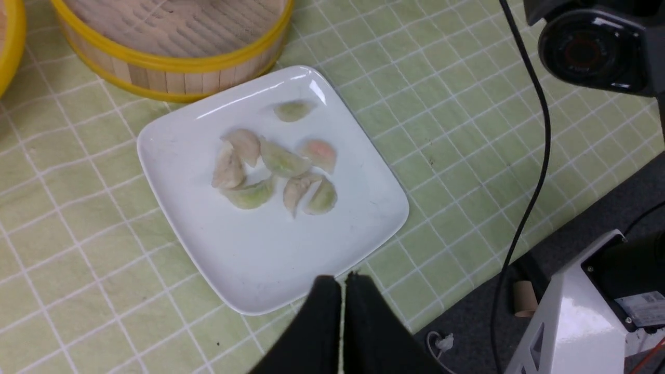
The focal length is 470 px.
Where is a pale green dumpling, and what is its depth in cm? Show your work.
Location: (248, 196)
Edge pixels: (230, 201), (274, 188)
Apparent size = sqrt((274 - 230)^2 + (201 - 188)^2) = 46 px
True size ≈ 4.8 cm
Distance = focal length * true size / apparent size = 470 * 4.8 / 46 = 49.0 cm
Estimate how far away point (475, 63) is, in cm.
66.1
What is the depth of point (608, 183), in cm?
64.9
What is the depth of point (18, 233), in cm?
43.2
